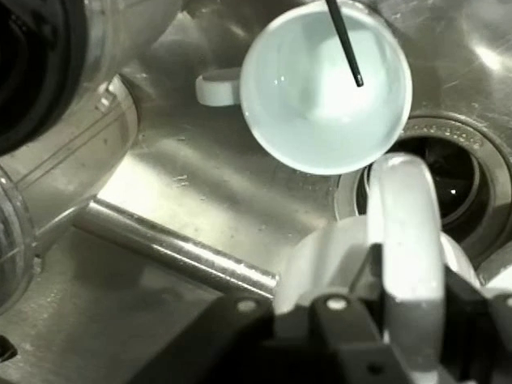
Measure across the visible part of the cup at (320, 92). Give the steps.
True span ≈ 8.8 cm
Opposite edges: (257, 140), (394, 37)
Span in pixels = √((394 − 257)² + (140 − 37)²) = 171 px
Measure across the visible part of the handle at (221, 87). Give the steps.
True span ≈ 2.5 cm
Opposite edges: (195, 87), (239, 87)
Span in pixels = 239 − 195 = 44 px
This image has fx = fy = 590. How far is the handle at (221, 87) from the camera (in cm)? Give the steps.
Distance from the camera = focal length × true span ÷ span in pixels = 590 × 2.5 ÷ 44 = 33.5 cm
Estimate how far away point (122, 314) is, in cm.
38.5
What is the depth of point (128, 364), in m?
0.356
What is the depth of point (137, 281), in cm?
41.2
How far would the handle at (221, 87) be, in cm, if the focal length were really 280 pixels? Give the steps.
Distance from the camera = focal length × true span ÷ span in pixels = 280 × 2.5 ÷ 44 = 15.9 cm
